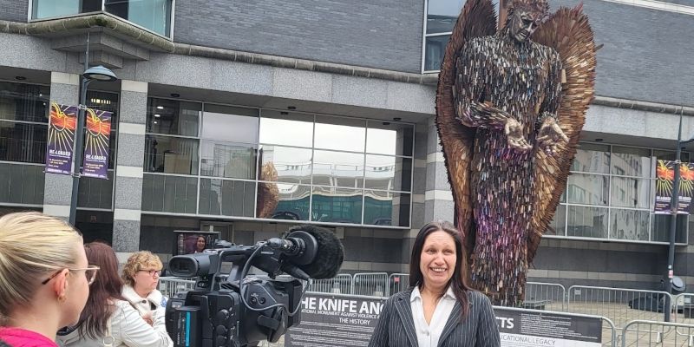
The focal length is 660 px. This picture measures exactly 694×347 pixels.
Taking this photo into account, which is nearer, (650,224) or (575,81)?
(575,81)

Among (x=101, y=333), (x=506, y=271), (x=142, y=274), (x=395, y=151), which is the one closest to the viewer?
(x=101, y=333)

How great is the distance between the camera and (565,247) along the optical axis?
76.9ft

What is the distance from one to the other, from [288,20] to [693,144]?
1453 cm

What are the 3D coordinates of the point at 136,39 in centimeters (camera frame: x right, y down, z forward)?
(-522, -333, 1634)

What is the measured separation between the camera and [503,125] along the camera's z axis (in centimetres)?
927

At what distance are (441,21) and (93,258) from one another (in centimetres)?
1768

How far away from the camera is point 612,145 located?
23.3m

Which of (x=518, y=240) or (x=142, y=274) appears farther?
(x=518, y=240)

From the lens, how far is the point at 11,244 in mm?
1605

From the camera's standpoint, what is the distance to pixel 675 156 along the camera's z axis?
24.0 m

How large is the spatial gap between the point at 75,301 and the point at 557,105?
890 cm

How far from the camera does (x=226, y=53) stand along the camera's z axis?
18000mm

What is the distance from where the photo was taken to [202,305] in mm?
3105

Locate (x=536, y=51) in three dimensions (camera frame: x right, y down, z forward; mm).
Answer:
(2767, -1779, 9609)

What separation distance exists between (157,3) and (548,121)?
463 inches

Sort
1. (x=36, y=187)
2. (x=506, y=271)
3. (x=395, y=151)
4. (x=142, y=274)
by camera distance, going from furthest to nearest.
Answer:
1. (x=395, y=151)
2. (x=36, y=187)
3. (x=506, y=271)
4. (x=142, y=274)

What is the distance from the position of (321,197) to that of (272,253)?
17090 millimetres

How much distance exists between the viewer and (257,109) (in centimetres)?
2020

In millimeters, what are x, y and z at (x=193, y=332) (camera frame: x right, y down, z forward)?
(-716, 741, 3062)

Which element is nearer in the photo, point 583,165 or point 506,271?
point 506,271

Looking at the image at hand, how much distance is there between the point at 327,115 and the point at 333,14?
10.6 feet

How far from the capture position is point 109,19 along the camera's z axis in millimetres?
15664
